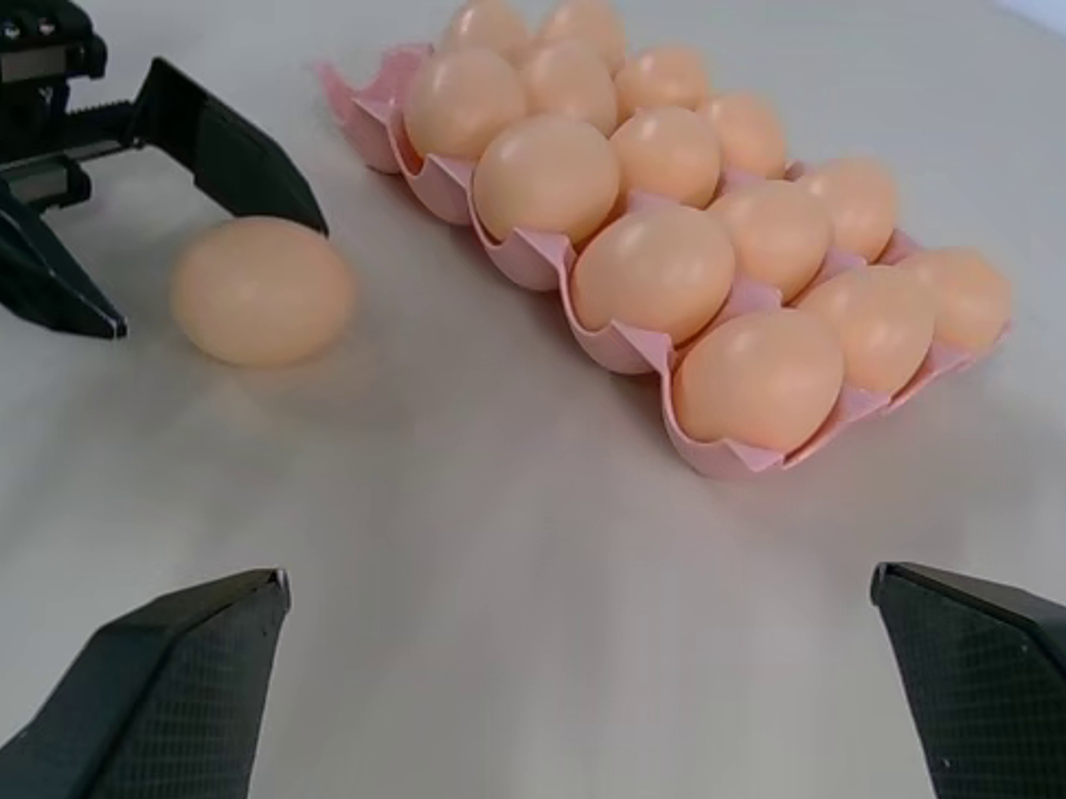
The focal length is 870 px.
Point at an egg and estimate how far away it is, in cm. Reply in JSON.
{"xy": [259, 286], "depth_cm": 23.4}
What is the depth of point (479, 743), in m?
0.185
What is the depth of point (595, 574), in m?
0.220
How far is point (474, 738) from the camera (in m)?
0.186
